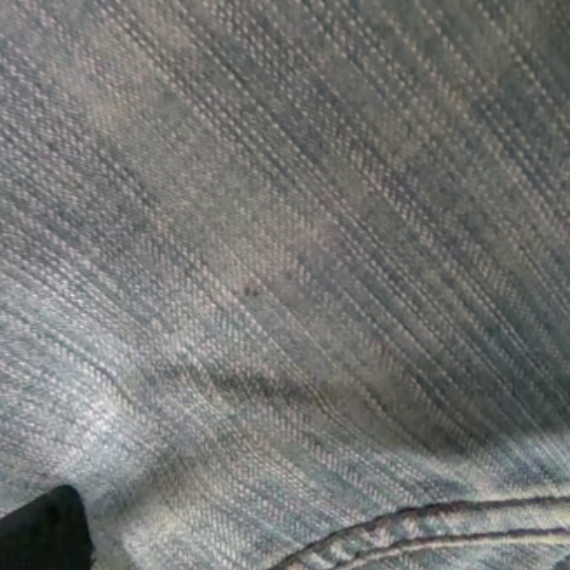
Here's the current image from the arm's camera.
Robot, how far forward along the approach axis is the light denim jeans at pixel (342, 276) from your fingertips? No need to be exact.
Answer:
I'd say 2 centimetres.
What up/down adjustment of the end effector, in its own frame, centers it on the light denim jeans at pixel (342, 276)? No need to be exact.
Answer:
Move the gripper 4 centimetres up.
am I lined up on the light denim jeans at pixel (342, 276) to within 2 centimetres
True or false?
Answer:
false
